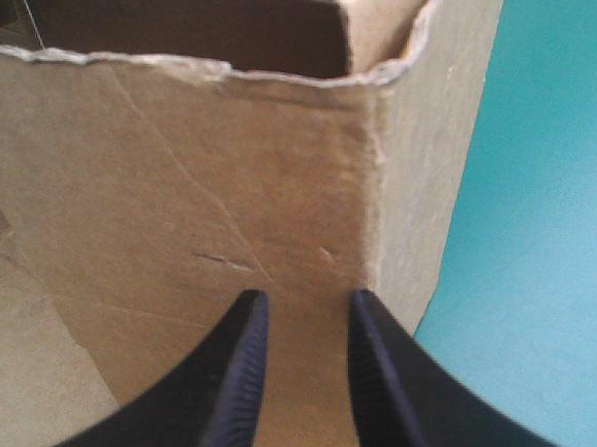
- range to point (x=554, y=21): 36.0 cm
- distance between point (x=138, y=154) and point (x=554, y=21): 35.1 cm
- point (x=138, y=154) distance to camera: 11.9 cm
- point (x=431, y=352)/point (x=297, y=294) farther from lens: point (x=431, y=352)
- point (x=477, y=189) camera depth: 29.5 cm
